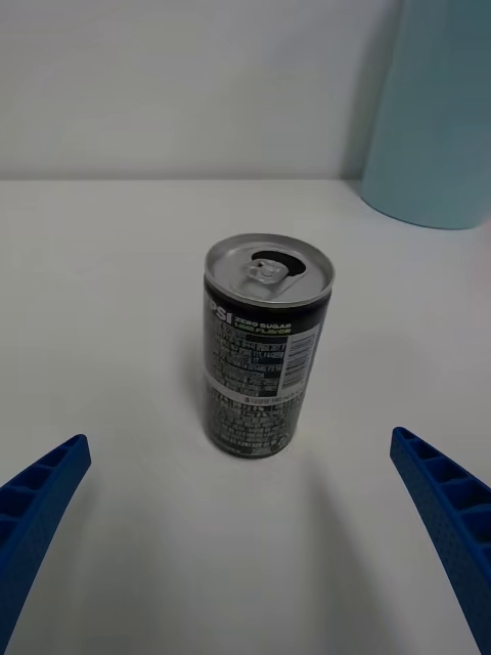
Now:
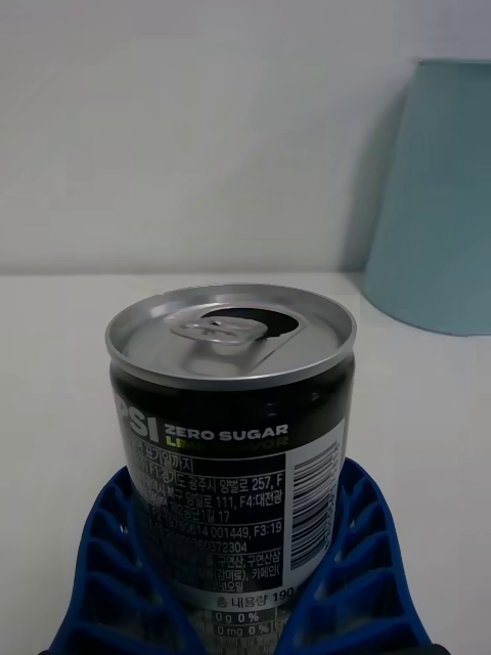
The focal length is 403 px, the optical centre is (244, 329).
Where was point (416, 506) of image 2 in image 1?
[399, 331]
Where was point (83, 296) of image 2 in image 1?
[108, 190]
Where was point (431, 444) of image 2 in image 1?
[415, 295]
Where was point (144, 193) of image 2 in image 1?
[160, 89]
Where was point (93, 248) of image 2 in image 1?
[114, 145]
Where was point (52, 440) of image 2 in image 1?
[99, 288]
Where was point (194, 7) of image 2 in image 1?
out of view
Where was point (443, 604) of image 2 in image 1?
[412, 383]
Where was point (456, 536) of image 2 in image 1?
[428, 348]
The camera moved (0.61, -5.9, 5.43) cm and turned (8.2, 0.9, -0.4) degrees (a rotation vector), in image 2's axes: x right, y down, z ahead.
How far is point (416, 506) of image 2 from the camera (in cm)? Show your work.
In image 1: (399, 331)
Lens distortion: small
With the camera's turn undone = (399, 331) rotated by (-8.2, -0.9, 0.4) degrees = (393, 390)
Parallax in y = 390 - 506 = -116 px
Pixels from centre = 390 - 329 = 61 px
Depth = (focal length * move down - pixels from centre * move ahead) / parallax = (403 * (-5.9) - 61 * 5.43) / (-116) = (-2377.7 - 331.23) / (-116) = -2708.93 / (-116) = 23.4 cm
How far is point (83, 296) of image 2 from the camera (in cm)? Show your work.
In image 1: (108, 190)
Lens distortion: small
With the camera's turn undone = (108, 190) rotated by (-8.2, -0.9, 0.4) degrees = (107, 250)
Parallax in y = 250 - 296 = -46 px
Pixels from centre = 250 - 329 = -79 px
Depth = (focal length * move down - pixels from centre * move ahead) / parallax = (403 * (-5.9) - (-79) * 5.43) / (-46) = (-2377.7 - (-428.97)) / (-46) = -1948.73 / (-46) = 42.4 cm
